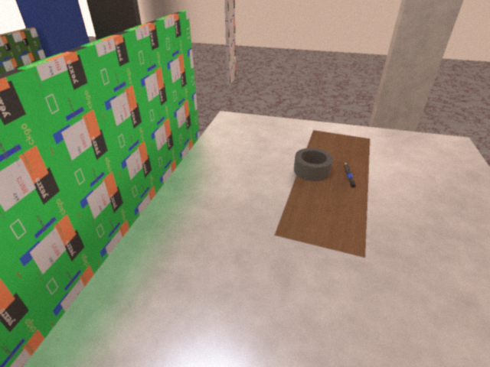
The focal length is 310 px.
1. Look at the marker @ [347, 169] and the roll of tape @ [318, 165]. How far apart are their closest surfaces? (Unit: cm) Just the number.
4.4
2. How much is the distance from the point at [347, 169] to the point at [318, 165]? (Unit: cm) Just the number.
11.0
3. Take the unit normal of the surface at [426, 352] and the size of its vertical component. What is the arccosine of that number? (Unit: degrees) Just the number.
0
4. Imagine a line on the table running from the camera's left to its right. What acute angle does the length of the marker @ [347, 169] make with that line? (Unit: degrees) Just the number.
86
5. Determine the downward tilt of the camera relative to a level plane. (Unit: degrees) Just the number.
36
